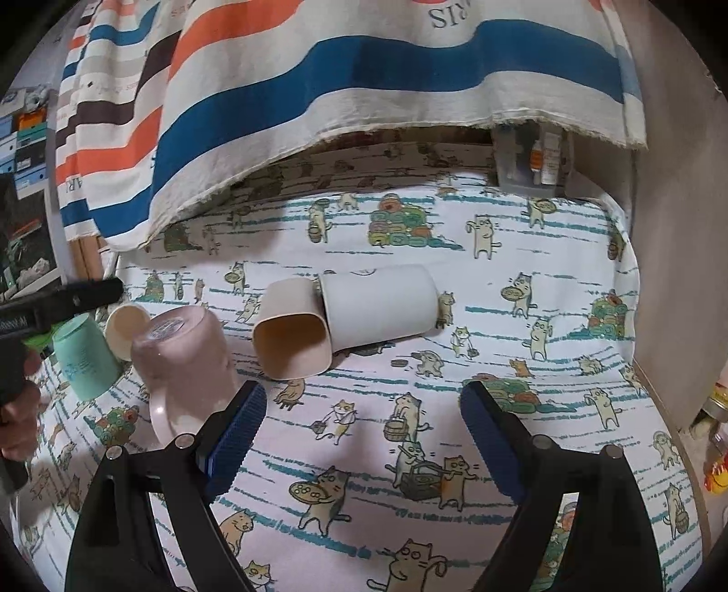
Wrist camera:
Input: Would a leftward swipe starting at the white cup located at 385,303, as seen by the camera, head toward the pink mug?
Output: Yes
Input: If a spotlight sweeping sideways lit the white cup located at 385,303 first and then the pink mug, which way was it moving, left or right?
Output: Left
Input: Towing the white cup located at 385,303 and the pink mug away from the lens together, is the white cup located at 385,303 the trailing one?
Output: No
Input: If you set aside whichever of the white cup located at 385,303 and the pink mug is farther from the camera, is the white cup located at 385,303 what remains?
Output: No
